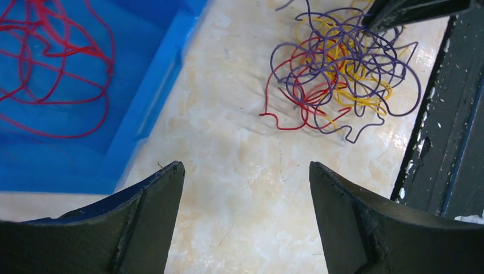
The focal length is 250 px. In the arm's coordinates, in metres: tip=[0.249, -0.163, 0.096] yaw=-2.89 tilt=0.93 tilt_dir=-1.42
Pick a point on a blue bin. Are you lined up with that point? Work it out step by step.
Blue bin: pixel (47, 165)
Where the gripper would land, going straight down: (232, 161)
Offset right in the image ≈ -0.110 m
Offset up in the image ≈ 0.002 m
Image right, in the arm's axes = (cos(yaw), sin(yaw)) = (cos(-2.89), sin(-2.89)) = (-0.969, -0.249)
Image up, in the arm's axes = (-sin(yaw), cos(yaw)) = (0.249, -0.969)
Move = offset right × image right + offset up × image up = -0.110 × (-0.969, -0.249) + 0.002 × (0.249, -0.969) = (0.107, 0.025) m
Goal = tip + move = (0.249, -0.163) + (0.107, 0.025) = (0.356, -0.138) m
Distance to move = √(0.107² + 0.025²) = 0.110 m
Lined up (within 0.02 m)? 0.110 ≥ 0.02, so no
